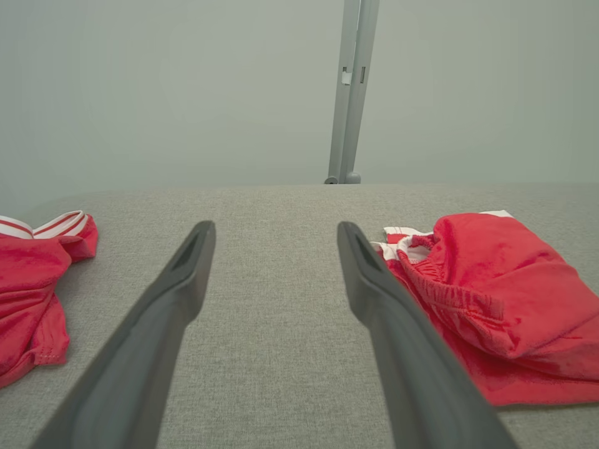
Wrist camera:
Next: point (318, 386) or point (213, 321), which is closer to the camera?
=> Point (318, 386)
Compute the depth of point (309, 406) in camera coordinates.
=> Approx. 20 cm
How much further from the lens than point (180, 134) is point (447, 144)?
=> Approx. 13 cm
